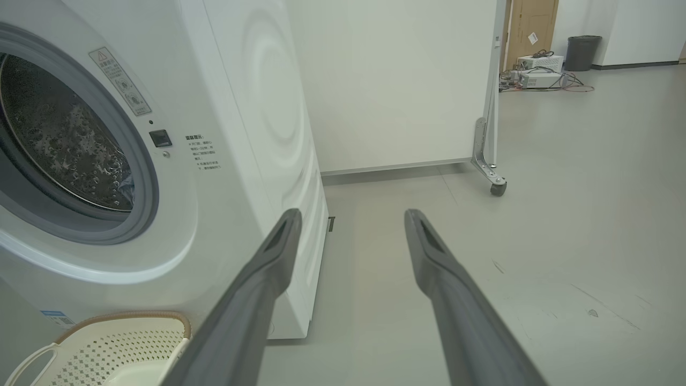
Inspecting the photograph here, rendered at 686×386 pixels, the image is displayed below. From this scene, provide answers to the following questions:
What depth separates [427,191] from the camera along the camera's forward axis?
39.58 inches

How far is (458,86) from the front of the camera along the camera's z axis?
2.837 ft

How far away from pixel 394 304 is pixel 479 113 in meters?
0.74

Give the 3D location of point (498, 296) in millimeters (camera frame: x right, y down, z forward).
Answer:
(358, 189, 593)

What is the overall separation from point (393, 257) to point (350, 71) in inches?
23.82

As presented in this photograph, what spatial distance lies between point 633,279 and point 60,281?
121.2 centimetres

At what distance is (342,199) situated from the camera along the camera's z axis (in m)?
1.04

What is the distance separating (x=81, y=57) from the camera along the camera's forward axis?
0.28 meters

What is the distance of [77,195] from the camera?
0.47 metres

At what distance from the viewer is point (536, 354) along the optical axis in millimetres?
474

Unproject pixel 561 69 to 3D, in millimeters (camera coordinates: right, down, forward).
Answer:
(2117, -1393, 2431)

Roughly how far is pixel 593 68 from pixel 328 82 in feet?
10.47

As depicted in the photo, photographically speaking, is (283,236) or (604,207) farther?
(604,207)

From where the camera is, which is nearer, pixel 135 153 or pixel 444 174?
pixel 135 153

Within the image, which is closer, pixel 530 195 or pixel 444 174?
pixel 530 195

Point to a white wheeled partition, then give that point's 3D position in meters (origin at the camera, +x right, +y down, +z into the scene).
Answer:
(396, 81), at (0.179, -0.438, 0.857)

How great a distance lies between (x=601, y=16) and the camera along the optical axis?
7.563ft

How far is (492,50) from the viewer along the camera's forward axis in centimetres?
79.7

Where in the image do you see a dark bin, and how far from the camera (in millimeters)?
[580,52], 2483 millimeters
